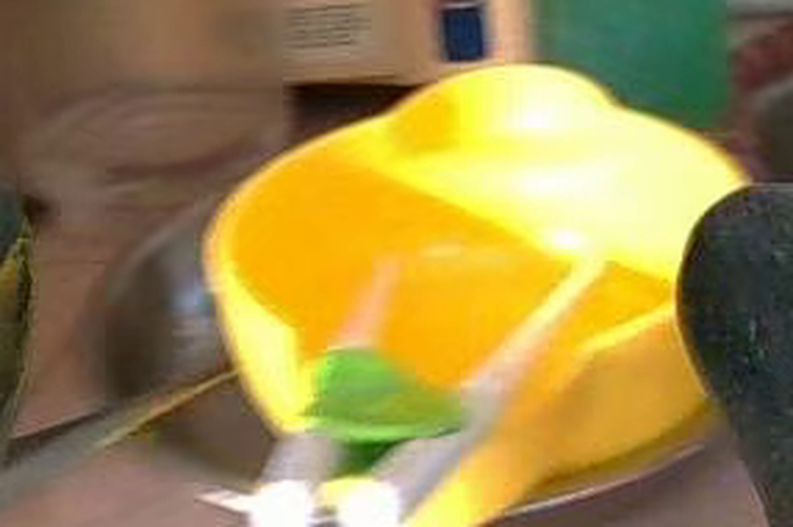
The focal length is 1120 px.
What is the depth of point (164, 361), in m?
0.262
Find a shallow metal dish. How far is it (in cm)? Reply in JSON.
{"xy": [151, 323], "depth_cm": 27.5}
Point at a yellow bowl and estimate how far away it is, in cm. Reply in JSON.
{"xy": [508, 170], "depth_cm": 27.5}
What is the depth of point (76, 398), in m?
0.286
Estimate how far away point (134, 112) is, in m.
0.383
